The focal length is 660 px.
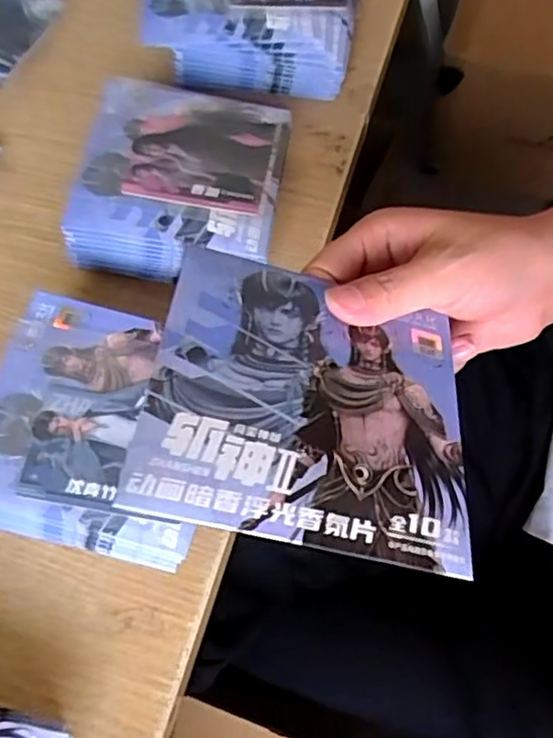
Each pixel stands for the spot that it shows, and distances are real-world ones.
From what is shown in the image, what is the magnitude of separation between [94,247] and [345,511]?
0.288 m

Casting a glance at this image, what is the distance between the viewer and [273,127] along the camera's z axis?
0.470 metres

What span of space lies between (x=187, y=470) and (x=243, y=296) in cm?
9.0

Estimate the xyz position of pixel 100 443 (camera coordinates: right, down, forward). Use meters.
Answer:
(-0.100, 0.042, 0.376)

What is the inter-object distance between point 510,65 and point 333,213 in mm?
831

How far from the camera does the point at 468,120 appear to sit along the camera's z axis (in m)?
1.203

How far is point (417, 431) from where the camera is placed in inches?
10.51

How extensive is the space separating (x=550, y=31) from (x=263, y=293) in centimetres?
110.3

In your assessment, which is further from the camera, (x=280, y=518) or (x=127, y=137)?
(x=127, y=137)

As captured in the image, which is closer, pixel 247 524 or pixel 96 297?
pixel 247 524

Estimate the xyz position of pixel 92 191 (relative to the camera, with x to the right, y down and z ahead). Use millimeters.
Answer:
(-123, -119, 441)

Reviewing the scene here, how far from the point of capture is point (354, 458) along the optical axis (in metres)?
0.250

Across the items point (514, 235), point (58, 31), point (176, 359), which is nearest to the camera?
point (176, 359)

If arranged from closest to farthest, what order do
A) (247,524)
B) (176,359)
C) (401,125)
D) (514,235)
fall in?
(247,524) < (176,359) < (514,235) < (401,125)

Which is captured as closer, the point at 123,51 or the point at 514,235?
the point at 514,235

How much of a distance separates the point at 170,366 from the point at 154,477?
0.158ft

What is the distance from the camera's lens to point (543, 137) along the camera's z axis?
1193 millimetres

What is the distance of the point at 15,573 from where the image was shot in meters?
0.405

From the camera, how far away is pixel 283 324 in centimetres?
28.3

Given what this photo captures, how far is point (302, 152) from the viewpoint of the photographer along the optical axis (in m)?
0.513

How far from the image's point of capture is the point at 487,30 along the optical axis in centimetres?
113.0

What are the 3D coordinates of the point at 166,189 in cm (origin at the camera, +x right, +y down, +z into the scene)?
(-7.3, -12.0, 43.8)

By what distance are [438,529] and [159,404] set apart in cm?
11.4
